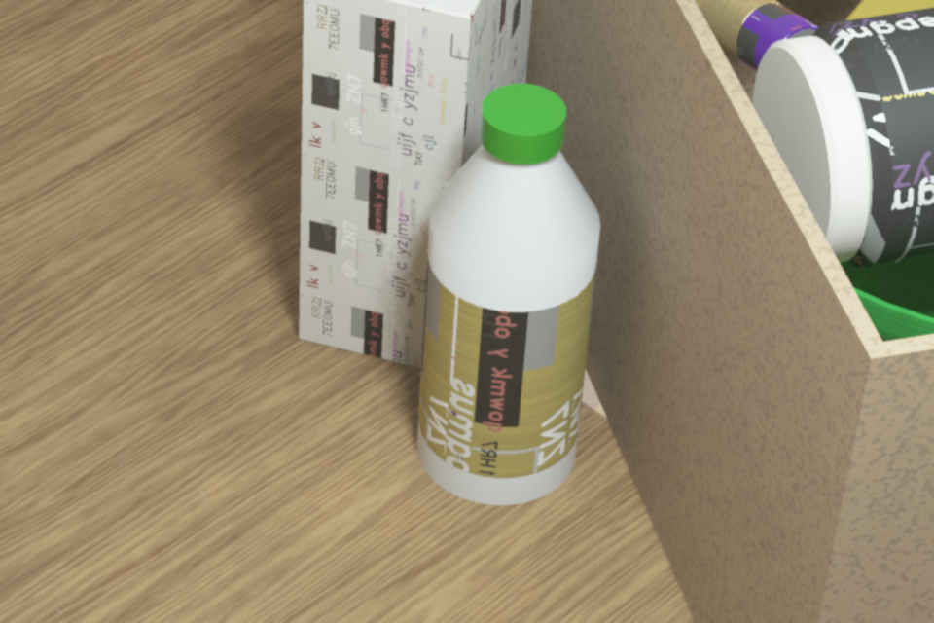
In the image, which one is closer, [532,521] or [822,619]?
[822,619]

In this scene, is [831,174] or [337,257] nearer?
[831,174]

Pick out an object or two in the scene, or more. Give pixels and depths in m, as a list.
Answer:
- jar [858, 131]: 0.955 m

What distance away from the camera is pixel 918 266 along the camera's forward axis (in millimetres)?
1114

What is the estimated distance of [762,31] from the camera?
1049 mm

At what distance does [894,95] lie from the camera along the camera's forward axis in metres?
0.956

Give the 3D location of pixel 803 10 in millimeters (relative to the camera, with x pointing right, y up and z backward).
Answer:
(151, 136, -1280)

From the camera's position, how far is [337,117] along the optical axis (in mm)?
1083

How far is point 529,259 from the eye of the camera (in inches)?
40.22

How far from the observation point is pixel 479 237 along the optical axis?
1022 millimetres

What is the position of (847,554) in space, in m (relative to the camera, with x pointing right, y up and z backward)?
(0.122, -0.078, -0.909)

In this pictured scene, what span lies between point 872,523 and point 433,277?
21.9cm

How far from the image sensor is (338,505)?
3.603ft

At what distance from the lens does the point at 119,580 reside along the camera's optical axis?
3.491ft

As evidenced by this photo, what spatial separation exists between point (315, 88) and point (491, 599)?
0.204m

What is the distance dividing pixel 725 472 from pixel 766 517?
0.040 m

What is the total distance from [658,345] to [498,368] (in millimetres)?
60
